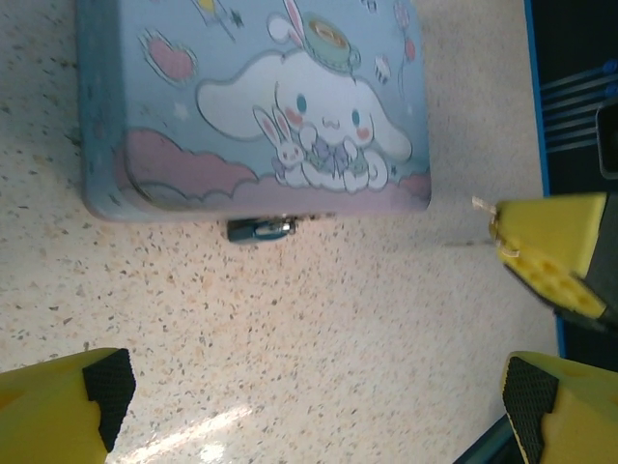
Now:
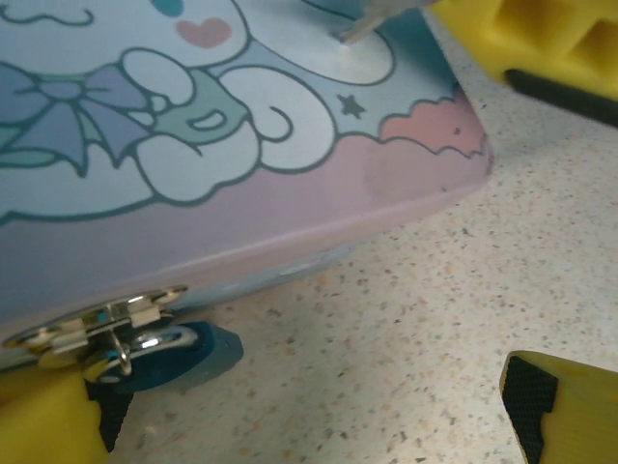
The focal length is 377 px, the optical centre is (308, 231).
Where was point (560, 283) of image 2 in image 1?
[435, 213]
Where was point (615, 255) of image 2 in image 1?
[469, 218]
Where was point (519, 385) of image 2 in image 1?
on the gripper
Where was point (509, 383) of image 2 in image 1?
on the gripper
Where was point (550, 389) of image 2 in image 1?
on the gripper
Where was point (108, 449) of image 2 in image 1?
on the gripper
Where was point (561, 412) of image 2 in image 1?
on the gripper
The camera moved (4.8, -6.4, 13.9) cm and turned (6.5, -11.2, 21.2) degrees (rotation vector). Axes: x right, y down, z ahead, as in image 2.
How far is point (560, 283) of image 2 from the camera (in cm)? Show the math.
Match in image 1: (435, 213)
Lens distortion: small
With the camera's turn undone = (435, 213) rotated by (-6.5, 11.2, -21.2) degrees = (512, 193)
Parallax in y = 193 - 283 = -90 px
Pixels from centre = 193 - 231 = -38 px
Depth = (focal length × move down - pixels from centre × move ahead) / parallax = (377 × (-6.4) - (-38) × 13.9) / (-90) = (-2412.8 - (-528.2)) / (-90) = -1884.6 / (-90) = 20.9 cm
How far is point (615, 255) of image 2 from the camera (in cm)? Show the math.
Match in image 1: (469, 218)
Lens distortion: small
With the camera's turn undone = (469, 218) rotated by (-6.5, 11.2, -21.2) degrees = (552, 183)
Parallax in y = 183 - 255 = -72 px
Pixels from centre = 183 - 231 = -48 px
Depth = (focal length × move down - pixels from centre × move ahead) / parallax = (377 × (-6.4) - (-48) × 13.9) / (-72) = (-2412.8 - (-667.2)) / (-72) = -1745.6 / (-72) = 24.2 cm
